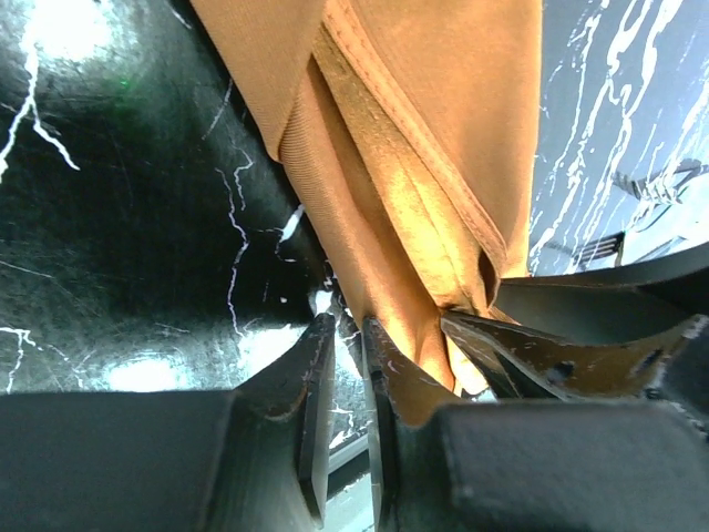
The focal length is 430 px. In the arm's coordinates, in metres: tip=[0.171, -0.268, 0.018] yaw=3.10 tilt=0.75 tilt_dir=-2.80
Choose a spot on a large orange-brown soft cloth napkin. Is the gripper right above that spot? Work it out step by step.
Large orange-brown soft cloth napkin: at (394, 108)
Going straight down, the gripper lands at: (332, 311)
Error right in the image: about 0.012 m
Error up in the image: about 0.072 m
Image right, in the arm's axes = (cos(yaw), sin(yaw)) = (cos(3.10), sin(3.10)) = (-0.999, 0.042)
Image up, in the arm's axes = (-sin(yaw), cos(yaw)) = (-0.042, -0.999)
Move = error right * image right + error up * image up = 0.012 * (-0.999, 0.042) + 0.072 * (-0.042, -0.999) = (-0.015, -0.071) m
New position = tip + move = (0.171, -0.268) + (-0.015, -0.071) = (0.156, -0.339) m
Length of the move = sqrt((-0.015)^2 + (-0.071)^2) = 0.073 m
Lined up (within 0.02 m)? 0.073 >= 0.02, so no
